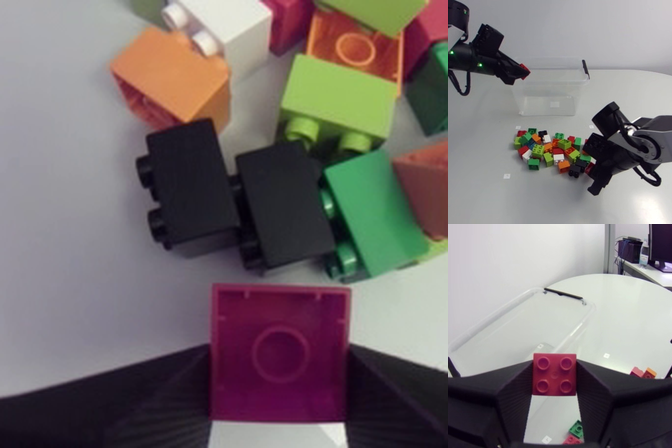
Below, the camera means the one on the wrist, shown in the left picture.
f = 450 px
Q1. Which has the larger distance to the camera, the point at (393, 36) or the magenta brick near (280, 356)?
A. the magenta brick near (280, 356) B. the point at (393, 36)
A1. B

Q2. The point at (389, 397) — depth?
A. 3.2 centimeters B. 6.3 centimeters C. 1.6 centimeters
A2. B

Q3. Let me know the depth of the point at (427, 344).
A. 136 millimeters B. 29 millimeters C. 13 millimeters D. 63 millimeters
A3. A

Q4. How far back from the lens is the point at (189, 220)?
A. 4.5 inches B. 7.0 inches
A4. A

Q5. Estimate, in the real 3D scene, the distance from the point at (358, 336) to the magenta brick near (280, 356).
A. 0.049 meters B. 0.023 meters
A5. A

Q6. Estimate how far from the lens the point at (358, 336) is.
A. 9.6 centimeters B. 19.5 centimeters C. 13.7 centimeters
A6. C

